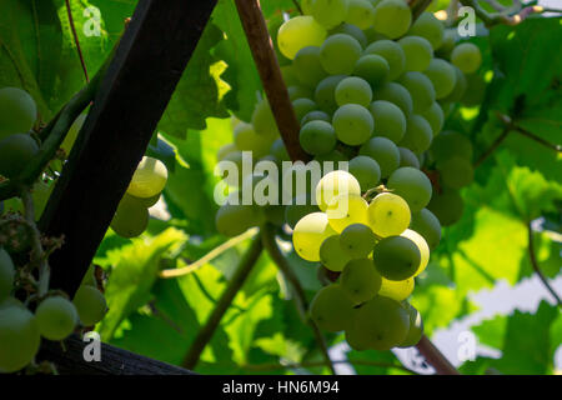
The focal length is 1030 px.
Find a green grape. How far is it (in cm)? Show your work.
Location: (381, 323)
Edges: (355, 318), (409, 328)
Size in the image = sqrt((409 - 355)^2 + (328 - 318)^2) = 55 px
True size: about 1.7 cm
Depth = focal length * true size / size in the image = 1030 * 1.7 / 55 = 31.8 cm
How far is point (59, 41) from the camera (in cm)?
38.7
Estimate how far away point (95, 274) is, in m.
0.323
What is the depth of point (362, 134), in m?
0.365
